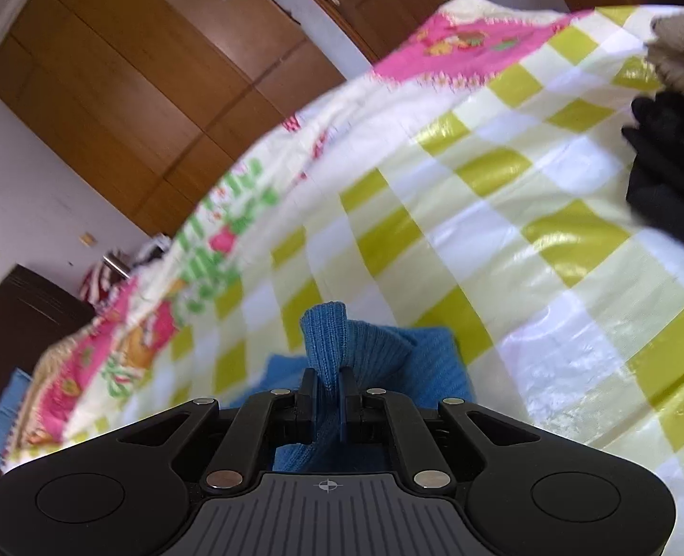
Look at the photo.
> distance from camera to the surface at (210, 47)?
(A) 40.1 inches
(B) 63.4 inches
B
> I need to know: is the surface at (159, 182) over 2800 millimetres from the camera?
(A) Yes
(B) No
B
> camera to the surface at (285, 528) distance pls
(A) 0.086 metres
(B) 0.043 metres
B
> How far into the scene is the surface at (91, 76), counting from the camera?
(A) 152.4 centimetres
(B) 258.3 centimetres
A
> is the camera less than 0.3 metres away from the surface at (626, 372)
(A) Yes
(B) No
A
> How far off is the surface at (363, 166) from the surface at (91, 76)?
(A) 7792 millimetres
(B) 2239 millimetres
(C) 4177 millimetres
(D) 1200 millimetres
B
